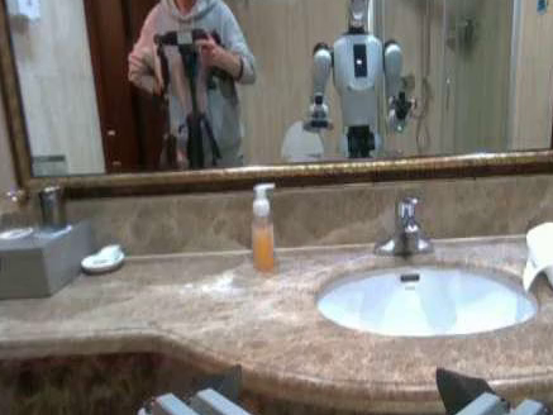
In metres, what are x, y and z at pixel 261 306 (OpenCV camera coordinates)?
(-0.028, 0.145, 0.803)

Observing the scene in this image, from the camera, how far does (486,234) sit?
1.054 metres

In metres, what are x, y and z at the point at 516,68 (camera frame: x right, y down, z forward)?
(1.424, -0.618, 2.340)

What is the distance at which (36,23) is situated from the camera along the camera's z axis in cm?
142.9

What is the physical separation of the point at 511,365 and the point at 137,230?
0.918m

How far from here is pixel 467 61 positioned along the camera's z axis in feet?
9.922

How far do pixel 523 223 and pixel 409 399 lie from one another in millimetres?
714

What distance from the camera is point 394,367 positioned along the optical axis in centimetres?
58.1

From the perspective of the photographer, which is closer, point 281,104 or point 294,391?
point 294,391

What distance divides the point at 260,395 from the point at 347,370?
142 millimetres

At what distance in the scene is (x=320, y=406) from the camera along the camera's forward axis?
599 millimetres

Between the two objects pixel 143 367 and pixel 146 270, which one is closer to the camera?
pixel 143 367

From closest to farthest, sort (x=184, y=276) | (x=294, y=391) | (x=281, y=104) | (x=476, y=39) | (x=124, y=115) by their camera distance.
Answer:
(x=294, y=391), (x=184, y=276), (x=124, y=115), (x=476, y=39), (x=281, y=104)

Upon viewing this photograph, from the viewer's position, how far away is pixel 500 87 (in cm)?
252.6

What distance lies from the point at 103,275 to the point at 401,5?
2836 mm

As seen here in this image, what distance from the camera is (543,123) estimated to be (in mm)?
2089

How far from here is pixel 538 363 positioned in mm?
546

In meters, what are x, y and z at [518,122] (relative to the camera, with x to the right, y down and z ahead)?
(1.431, -0.383, 2.326)

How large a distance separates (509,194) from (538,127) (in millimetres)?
1403

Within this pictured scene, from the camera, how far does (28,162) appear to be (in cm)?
117.9

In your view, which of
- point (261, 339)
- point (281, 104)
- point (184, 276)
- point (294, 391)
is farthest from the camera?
point (281, 104)

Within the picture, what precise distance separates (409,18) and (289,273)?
8.911 ft

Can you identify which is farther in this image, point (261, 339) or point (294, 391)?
point (261, 339)
